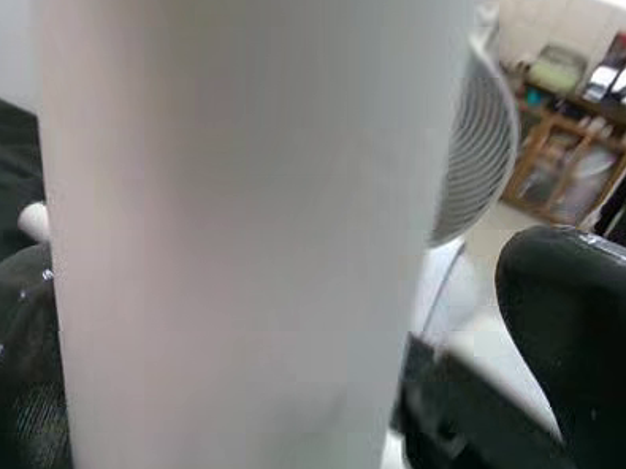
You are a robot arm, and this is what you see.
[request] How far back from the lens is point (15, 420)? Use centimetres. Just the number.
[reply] 6.4
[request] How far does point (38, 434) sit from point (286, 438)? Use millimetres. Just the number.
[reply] 28
